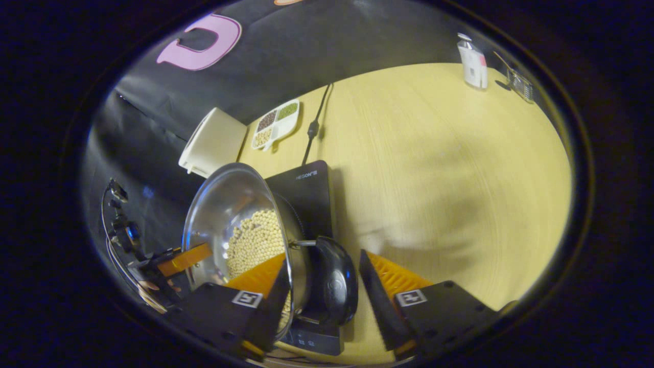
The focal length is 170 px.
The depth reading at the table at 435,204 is 0.178 metres.
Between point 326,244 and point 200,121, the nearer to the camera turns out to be point 326,244.
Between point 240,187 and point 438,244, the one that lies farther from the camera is point 240,187.
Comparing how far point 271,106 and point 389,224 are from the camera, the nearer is point 389,224.
